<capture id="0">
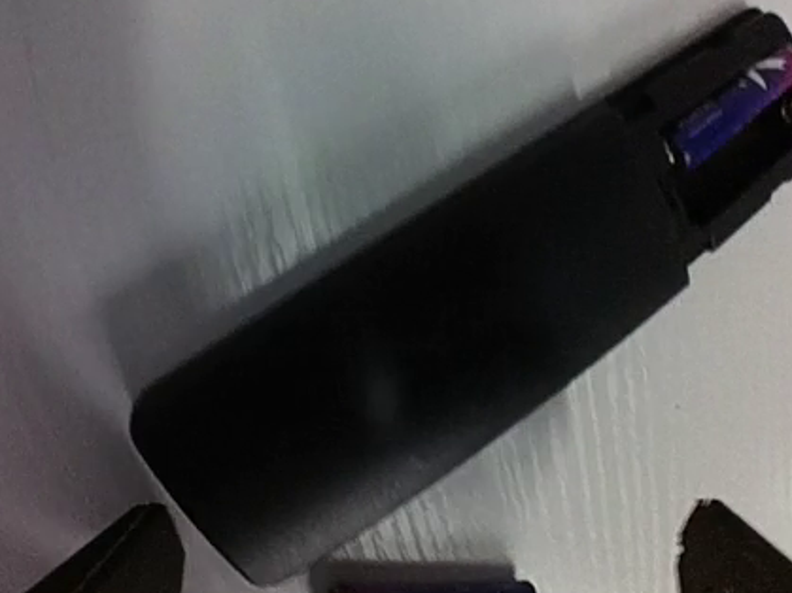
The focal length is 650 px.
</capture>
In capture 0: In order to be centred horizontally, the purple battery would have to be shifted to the left.
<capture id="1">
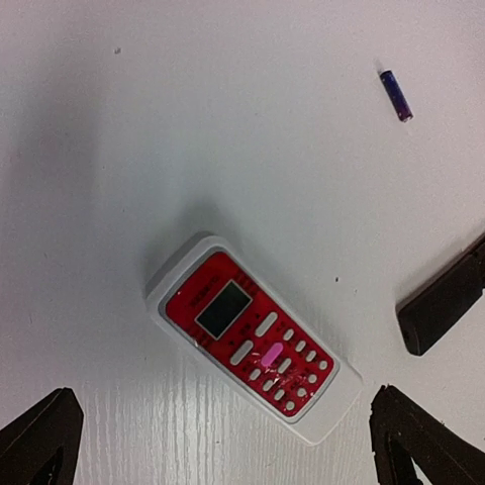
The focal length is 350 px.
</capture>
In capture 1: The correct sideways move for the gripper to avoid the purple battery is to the left.
